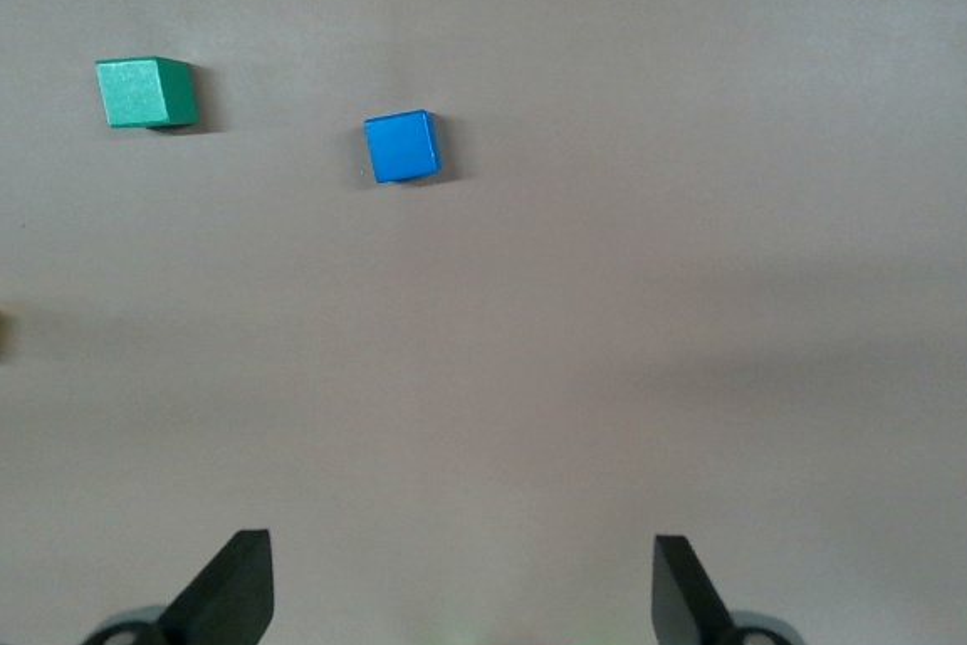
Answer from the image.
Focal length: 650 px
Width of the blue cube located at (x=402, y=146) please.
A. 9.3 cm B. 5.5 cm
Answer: B
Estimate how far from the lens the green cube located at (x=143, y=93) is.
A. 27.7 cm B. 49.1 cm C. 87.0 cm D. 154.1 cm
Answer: B
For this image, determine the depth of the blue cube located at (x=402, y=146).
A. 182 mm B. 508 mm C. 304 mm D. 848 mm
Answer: B
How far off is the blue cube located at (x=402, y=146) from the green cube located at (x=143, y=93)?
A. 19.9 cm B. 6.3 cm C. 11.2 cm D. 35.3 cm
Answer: A
